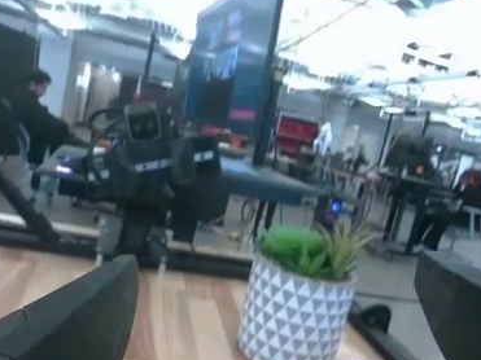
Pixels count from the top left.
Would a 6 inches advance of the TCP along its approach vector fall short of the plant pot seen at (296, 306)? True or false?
true
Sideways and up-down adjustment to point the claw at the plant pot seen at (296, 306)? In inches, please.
2 inches right, then 9 inches down
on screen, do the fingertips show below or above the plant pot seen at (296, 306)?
above
